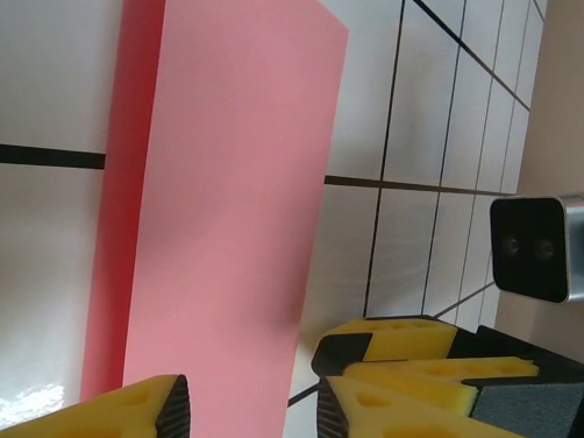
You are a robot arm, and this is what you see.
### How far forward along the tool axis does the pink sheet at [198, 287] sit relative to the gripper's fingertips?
The pink sheet at [198, 287] lies ahead of the gripper tips, along the gripper axis, by 5.0 cm.

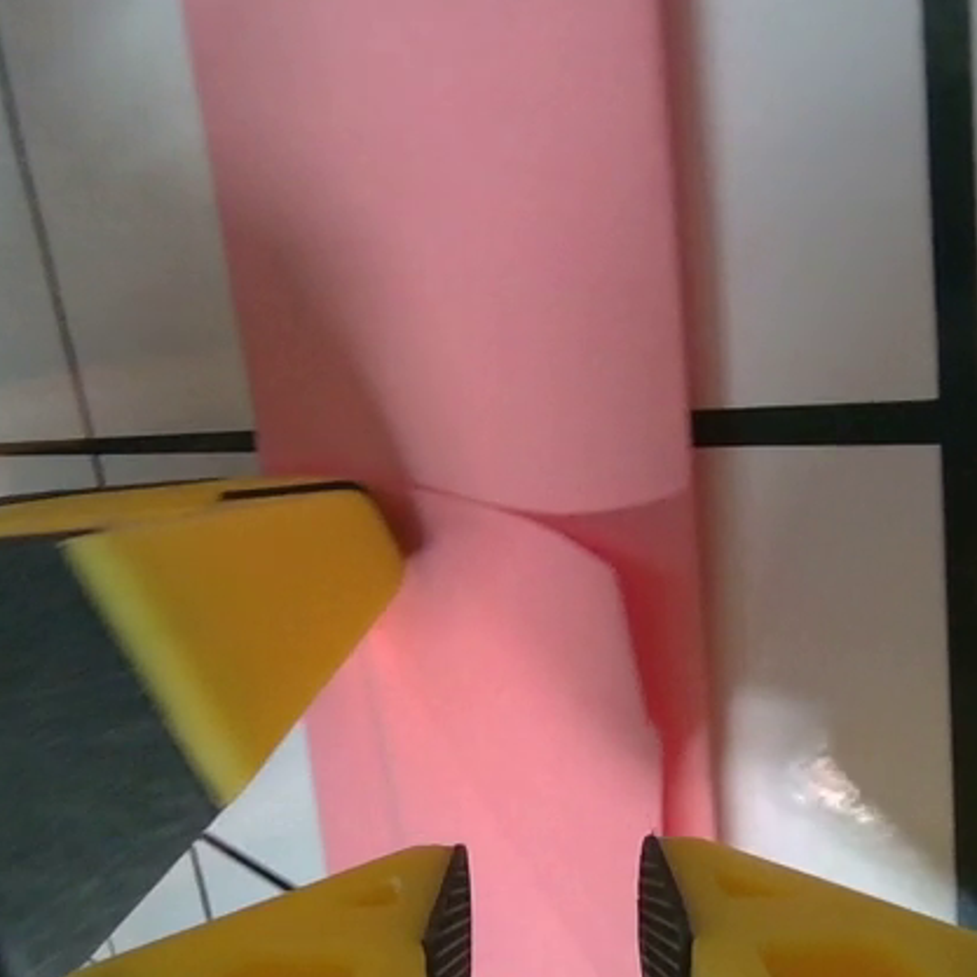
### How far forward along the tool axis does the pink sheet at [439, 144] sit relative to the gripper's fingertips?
The pink sheet at [439, 144] lies ahead of the gripper tips, along the gripper axis, by 5.6 cm.

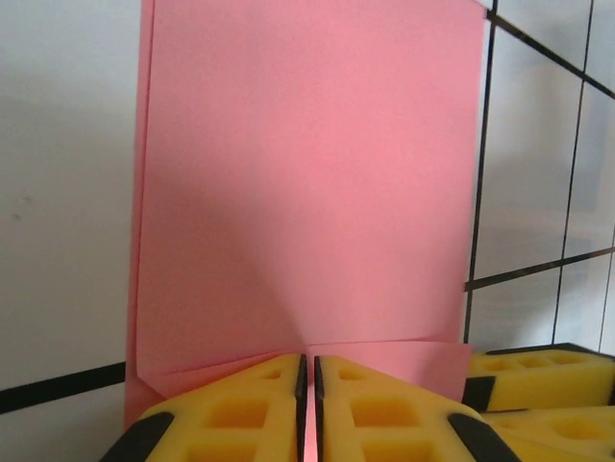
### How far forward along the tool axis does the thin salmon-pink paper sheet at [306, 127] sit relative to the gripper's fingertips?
The thin salmon-pink paper sheet at [306, 127] lies ahead of the gripper tips, along the gripper axis, by 2.3 cm.

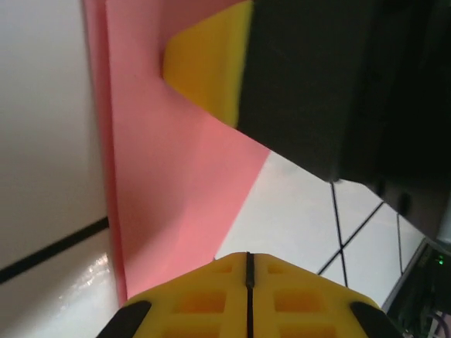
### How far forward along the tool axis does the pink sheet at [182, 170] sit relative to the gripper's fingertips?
The pink sheet at [182, 170] lies ahead of the gripper tips, along the gripper axis, by 3.6 cm.

